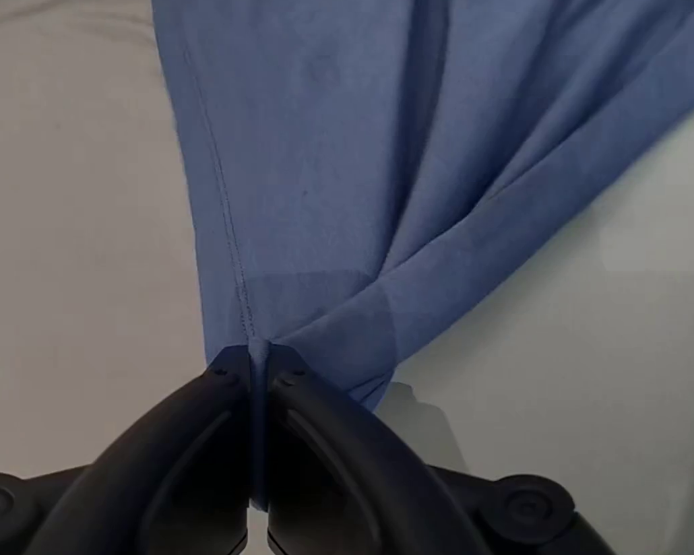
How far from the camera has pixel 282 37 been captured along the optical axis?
178 mm

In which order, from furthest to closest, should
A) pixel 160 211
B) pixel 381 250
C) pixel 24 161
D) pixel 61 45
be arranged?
pixel 61 45 > pixel 24 161 > pixel 160 211 > pixel 381 250

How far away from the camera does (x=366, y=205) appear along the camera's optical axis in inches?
5.89

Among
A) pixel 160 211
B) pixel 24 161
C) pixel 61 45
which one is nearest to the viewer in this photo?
pixel 160 211

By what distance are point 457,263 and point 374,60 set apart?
0.105m

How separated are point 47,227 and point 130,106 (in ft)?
0.306

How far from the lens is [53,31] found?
245mm

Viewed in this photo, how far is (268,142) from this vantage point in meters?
0.165

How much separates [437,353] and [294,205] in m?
0.084

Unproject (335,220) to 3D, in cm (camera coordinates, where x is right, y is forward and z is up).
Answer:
(-0.4, 15.1, 2.2)

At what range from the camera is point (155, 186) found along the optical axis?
0.569ft

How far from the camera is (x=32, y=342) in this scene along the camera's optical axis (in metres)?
0.161

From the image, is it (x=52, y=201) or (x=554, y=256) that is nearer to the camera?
(x=554, y=256)

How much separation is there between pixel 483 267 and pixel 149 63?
0.232 metres

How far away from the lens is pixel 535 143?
14.6 centimetres

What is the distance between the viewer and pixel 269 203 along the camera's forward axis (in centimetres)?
15.8

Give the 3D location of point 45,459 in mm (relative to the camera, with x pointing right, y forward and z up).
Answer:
(-143, 144, -106)

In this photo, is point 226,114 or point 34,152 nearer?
point 226,114

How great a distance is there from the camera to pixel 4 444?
0.148m

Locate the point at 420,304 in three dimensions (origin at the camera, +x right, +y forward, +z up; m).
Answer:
(0.026, 0.137, -0.010)

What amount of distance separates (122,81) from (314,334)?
21.3cm

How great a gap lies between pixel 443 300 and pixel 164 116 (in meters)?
0.174

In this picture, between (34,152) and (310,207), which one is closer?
(310,207)
